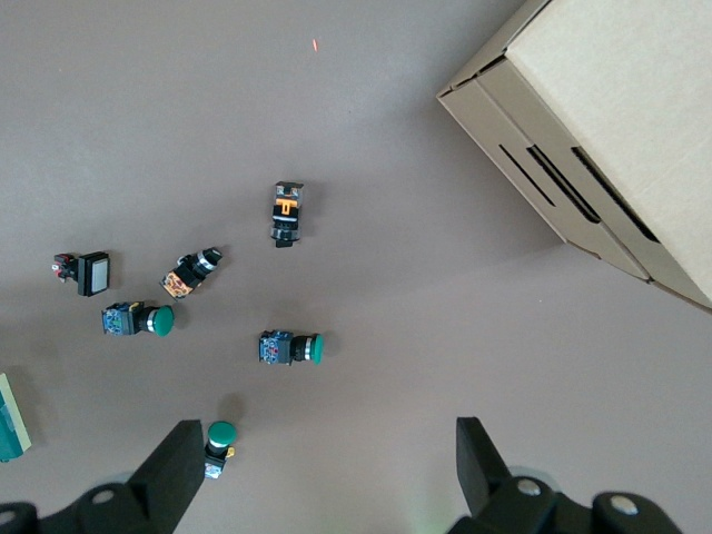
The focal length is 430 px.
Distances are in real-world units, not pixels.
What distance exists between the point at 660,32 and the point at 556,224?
0.28 metres

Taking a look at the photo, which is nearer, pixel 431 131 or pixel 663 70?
pixel 663 70

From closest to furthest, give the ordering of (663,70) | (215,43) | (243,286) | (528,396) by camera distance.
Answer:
(663,70)
(215,43)
(243,286)
(528,396)

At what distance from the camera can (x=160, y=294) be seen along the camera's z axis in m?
0.56

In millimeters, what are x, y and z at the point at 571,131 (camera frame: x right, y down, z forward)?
(130, -84, 261)

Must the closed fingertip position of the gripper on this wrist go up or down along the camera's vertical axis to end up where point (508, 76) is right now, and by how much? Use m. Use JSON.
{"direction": "up", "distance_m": 0.181}

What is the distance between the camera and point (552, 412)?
1.969 ft

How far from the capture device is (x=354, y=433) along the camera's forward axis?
24.10 inches

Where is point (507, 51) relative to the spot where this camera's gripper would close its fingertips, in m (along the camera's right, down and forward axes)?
(0.098, -0.186, 0.085)

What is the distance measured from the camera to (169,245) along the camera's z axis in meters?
0.54

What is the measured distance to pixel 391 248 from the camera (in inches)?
21.14

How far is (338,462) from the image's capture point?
0.63m

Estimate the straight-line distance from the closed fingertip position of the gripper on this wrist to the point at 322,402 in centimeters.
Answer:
45.4

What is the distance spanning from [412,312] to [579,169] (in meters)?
0.30

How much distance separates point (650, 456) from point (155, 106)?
2.666 feet

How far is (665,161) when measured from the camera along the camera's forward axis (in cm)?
26.2

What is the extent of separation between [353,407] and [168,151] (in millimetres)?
408

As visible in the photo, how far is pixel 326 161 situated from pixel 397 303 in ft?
0.65

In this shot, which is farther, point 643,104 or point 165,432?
point 165,432

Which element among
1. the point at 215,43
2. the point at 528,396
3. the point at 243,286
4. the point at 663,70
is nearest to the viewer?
the point at 663,70

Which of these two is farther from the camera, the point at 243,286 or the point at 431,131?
the point at 243,286

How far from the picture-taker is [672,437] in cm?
61.0

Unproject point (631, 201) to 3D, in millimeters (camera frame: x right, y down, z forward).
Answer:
(173, -42, 270)

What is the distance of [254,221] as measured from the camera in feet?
1.73

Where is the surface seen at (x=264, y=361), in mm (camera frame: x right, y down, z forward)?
(-127, 124, 580)

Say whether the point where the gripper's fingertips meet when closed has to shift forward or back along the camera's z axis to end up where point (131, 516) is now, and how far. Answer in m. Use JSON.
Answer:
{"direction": "back", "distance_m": 0.070}

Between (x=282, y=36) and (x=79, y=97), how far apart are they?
244 millimetres
